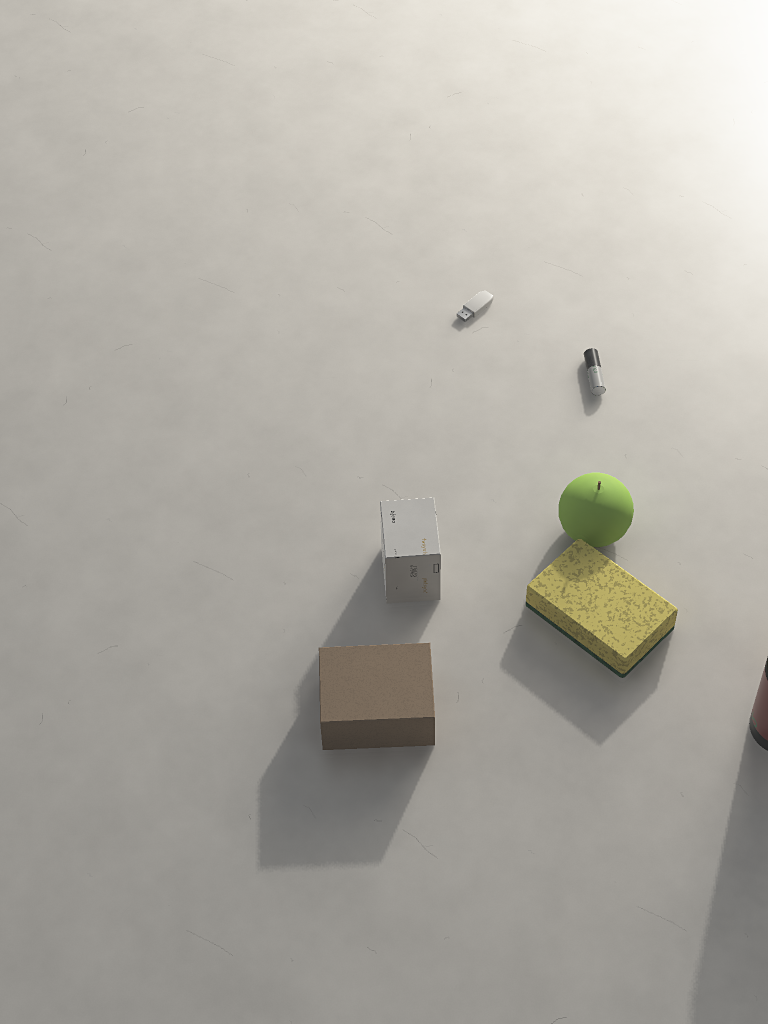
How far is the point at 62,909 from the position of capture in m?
1.429

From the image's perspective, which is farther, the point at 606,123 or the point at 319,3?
the point at 319,3

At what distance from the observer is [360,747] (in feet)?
4.952

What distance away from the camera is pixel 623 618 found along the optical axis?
1.549m

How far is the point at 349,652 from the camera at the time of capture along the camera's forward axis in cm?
151.4

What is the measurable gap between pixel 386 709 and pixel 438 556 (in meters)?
0.149

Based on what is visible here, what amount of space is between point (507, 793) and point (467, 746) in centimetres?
5.5

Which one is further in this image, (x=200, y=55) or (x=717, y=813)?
(x=200, y=55)

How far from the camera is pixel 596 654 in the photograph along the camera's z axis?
155.4cm

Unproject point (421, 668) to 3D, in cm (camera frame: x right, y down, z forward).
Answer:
(3.2, 13.2, 150.3)

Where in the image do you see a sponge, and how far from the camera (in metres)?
(601,607), 1.556 metres

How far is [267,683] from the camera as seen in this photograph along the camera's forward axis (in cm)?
155.2

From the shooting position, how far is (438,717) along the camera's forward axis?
5.015ft

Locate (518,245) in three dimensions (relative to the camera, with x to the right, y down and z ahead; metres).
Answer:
(0.141, -0.279, 1.866)

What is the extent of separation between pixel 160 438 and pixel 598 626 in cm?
47.0

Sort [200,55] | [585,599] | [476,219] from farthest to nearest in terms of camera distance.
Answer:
[200,55] > [476,219] > [585,599]

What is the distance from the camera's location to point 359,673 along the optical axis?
4.924ft

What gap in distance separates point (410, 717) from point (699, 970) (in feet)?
0.998
